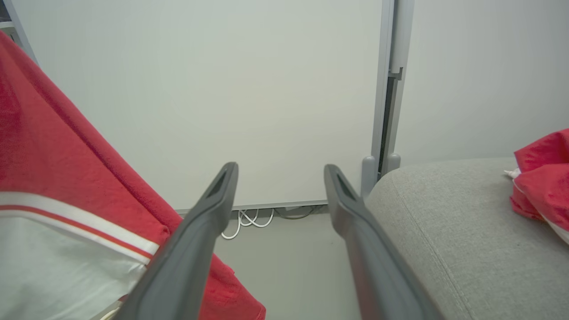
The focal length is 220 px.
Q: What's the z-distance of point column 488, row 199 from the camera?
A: 11.4 in
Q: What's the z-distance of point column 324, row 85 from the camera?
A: 23.3 in
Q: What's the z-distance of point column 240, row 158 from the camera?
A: 27.4 in
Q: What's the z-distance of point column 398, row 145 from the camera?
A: 26.6 in
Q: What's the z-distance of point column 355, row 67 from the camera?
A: 22.5 in
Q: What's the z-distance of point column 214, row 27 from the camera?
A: 21.1 in
